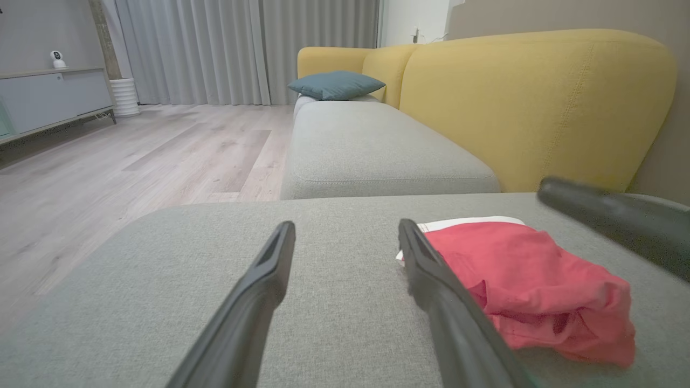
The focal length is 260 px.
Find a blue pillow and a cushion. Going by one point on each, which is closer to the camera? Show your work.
Blue pillow: pixel (338, 85), depth ~ 160.5 cm
Cushion: pixel (106, 334), depth ~ 21.9 cm
Depths: 21.9 < 160.5
Answer: cushion
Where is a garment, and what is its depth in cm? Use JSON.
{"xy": [552, 299], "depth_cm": 16.8}
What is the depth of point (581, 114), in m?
0.54
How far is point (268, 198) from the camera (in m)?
1.22
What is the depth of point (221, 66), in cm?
324.8
